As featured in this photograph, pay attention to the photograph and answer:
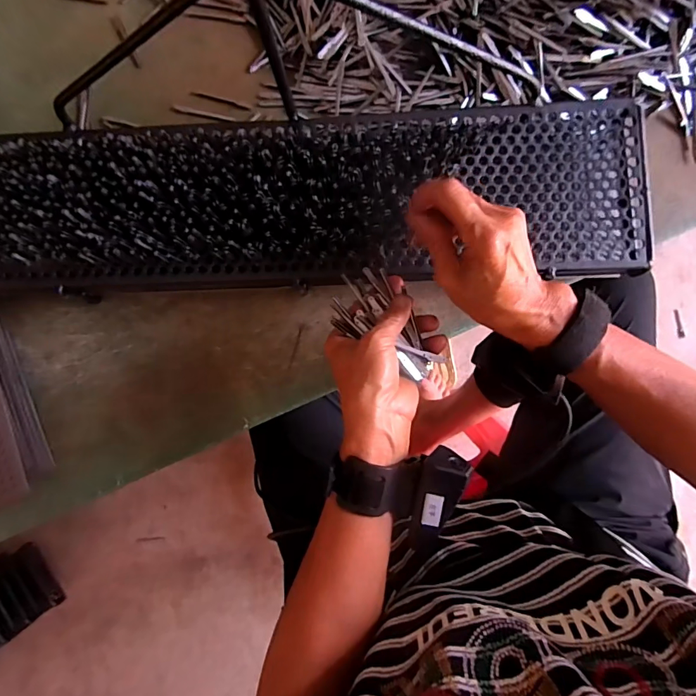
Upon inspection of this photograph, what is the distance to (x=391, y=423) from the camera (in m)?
0.309

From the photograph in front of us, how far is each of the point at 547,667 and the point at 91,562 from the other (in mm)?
1063

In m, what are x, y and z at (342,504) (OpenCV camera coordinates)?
(-0.004, 0.107, 0.304)

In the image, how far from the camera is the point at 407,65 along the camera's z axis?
44.6 cm

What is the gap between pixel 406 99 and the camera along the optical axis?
439 mm

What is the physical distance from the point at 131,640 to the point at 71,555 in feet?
0.773

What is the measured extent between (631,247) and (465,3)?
274 mm

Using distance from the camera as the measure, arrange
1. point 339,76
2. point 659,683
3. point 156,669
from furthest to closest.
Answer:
point 156,669, point 339,76, point 659,683

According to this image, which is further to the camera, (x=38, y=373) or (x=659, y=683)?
(x=38, y=373)

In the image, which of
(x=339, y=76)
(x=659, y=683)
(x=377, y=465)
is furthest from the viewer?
(x=339, y=76)

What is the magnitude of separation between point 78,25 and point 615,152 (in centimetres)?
58.1

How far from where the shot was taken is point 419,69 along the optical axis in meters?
0.443

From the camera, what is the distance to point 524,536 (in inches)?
15.35

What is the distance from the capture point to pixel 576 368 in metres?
0.301

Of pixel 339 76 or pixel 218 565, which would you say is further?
pixel 218 565

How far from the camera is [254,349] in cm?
43.9

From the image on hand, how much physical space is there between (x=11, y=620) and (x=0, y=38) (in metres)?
0.985

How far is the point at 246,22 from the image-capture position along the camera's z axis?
0.457m

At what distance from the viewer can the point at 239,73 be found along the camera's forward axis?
0.457 metres

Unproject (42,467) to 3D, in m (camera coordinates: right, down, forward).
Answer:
(-0.301, 0.116, 0.430)

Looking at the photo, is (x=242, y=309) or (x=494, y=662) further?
(x=242, y=309)

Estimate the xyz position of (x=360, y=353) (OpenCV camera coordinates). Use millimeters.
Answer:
(9, 3, 313)

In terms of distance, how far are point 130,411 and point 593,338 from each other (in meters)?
0.417
